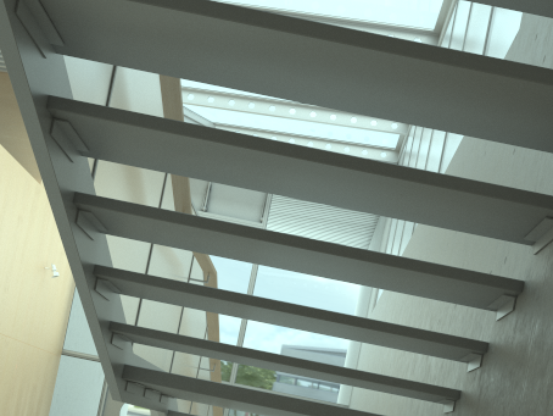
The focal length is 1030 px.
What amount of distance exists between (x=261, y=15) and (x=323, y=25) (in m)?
0.15

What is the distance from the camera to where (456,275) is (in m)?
3.43

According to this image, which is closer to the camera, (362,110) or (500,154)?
(362,110)

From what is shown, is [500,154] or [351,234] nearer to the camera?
[500,154]

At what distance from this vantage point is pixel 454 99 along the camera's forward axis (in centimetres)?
277

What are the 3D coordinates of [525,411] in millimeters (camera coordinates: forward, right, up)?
(2916, 720, -580)

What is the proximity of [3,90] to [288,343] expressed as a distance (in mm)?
5689

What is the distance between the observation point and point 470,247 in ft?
16.6

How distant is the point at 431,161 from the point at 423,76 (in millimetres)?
6956

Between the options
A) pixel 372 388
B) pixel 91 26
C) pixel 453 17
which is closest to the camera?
pixel 91 26

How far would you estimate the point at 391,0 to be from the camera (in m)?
11.6

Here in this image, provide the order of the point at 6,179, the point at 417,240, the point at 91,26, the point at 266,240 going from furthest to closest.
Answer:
the point at 6,179, the point at 417,240, the point at 266,240, the point at 91,26

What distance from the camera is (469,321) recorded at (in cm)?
451

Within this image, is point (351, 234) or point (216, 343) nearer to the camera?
point (216, 343)

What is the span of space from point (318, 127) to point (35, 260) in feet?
16.3

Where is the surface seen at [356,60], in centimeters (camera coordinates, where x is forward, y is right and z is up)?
(266, 20, 35)

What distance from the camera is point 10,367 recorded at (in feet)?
46.0

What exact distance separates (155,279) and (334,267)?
28.1 inches

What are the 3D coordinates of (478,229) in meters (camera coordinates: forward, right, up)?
(3.38, 0.65, -0.07)

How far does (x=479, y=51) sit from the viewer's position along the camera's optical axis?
23.6 feet

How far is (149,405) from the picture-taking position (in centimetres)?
581

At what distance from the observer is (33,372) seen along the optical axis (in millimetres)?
15196

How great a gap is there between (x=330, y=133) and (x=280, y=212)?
148 centimetres
